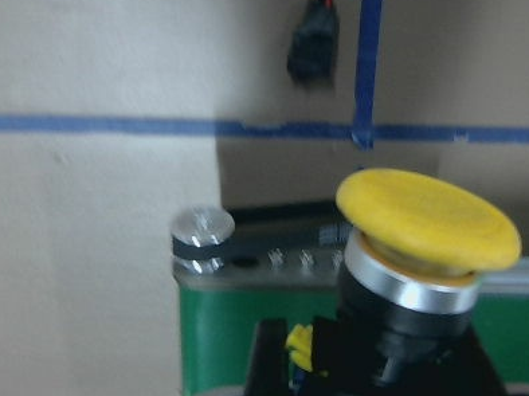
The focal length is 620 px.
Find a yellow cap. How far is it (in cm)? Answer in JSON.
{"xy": [419, 216], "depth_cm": 14.7}
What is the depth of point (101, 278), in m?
0.332
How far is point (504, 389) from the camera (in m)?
0.121
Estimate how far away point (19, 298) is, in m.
0.337
